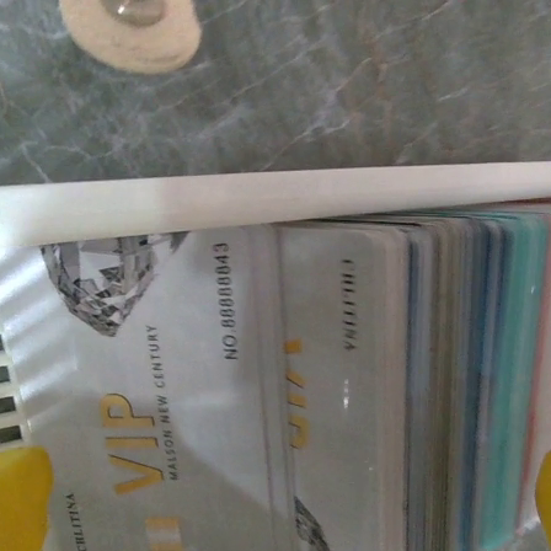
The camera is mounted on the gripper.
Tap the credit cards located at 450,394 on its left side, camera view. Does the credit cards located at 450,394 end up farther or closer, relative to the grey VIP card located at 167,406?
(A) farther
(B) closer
A
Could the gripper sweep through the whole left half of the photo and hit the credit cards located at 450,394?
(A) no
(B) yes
A
